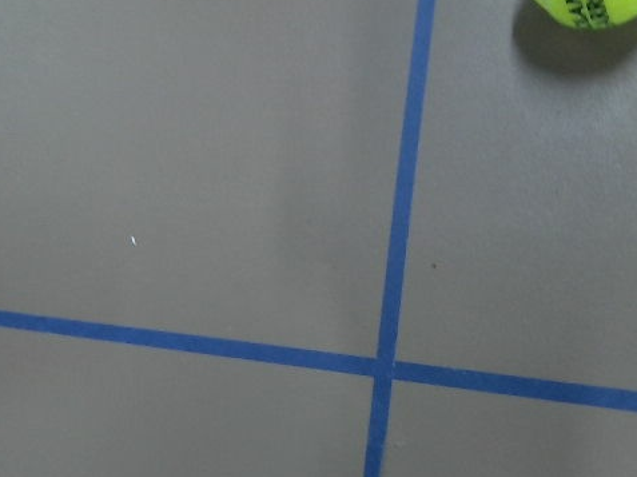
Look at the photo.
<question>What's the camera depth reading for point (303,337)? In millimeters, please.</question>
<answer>356mm</answer>
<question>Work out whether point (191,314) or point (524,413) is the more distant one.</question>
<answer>point (191,314)</answer>
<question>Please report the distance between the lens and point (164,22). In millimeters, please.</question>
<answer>423mm</answer>
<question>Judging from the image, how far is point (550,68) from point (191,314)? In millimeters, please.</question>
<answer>254mm</answer>
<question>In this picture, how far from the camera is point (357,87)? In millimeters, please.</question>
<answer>375mm</answer>
